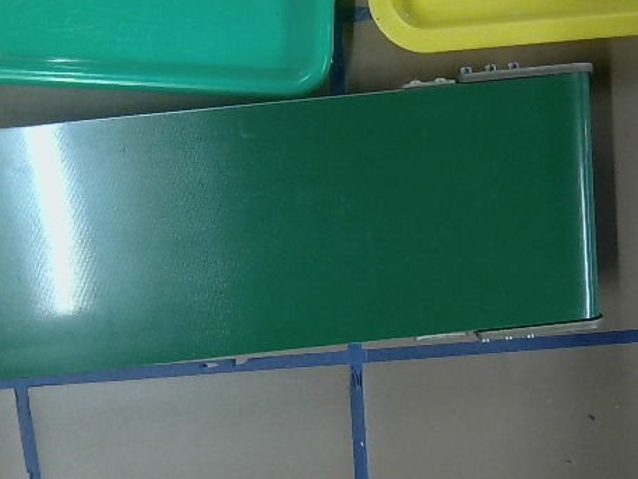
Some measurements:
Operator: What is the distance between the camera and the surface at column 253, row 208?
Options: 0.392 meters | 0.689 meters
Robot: 0.392 meters
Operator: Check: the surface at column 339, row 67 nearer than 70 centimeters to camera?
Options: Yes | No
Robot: Yes
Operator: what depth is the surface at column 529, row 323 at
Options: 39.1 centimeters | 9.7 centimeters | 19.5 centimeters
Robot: 39.1 centimeters
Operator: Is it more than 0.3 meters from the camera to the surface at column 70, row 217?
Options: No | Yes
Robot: Yes
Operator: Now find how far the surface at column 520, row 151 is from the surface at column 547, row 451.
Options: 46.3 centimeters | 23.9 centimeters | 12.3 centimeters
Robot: 23.9 centimeters
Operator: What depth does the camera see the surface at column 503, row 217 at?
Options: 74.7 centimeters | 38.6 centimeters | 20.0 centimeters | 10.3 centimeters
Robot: 38.6 centimeters
